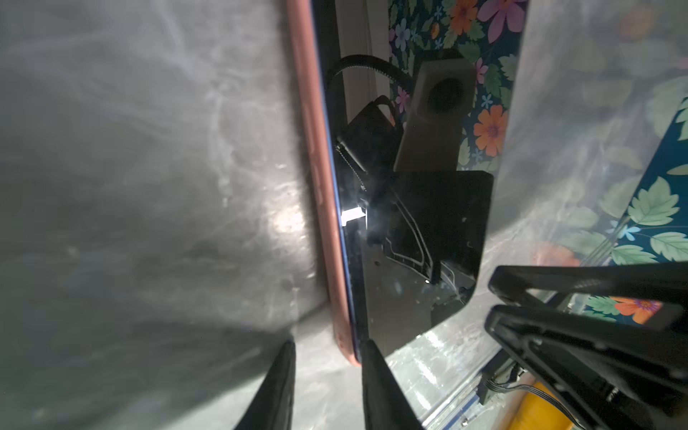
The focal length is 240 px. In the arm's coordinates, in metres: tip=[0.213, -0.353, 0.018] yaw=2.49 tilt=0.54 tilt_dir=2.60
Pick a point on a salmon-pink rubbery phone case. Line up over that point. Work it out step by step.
Salmon-pink rubbery phone case: pixel (316, 149)
Going straight down, the gripper lands at: (318, 339)
Error right in the image: about -0.001 m
Error up in the image: about 0.074 m
Image right, in the arm's axes = (cos(yaw), sin(yaw)) = (cos(2.49), sin(2.49)) = (-0.795, 0.606)
Image up, in the arm's axes = (-sin(yaw), cos(yaw)) = (-0.606, -0.795)
Move = error right * image right + error up * image up = -0.001 * (-0.795, 0.606) + 0.074 * (-0.606, -0.795) = (-0.044, -0.059) m
Target = tip + move = (0.213, -0.353) + (-0.044, -0.059) = (0.169, -0.412) m
Distance to move = sqrt((-0.044)^2 + (-0.059)^2) = 0.074 m
Lined up already (within 0.02 m)? 0.074 >= 0.02, so no
